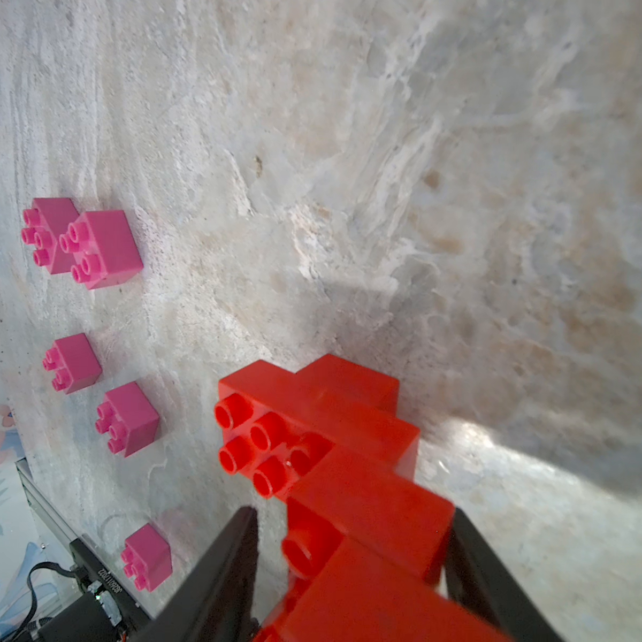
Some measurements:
Distance from the fingertips to the pink bricks: 194 mm.
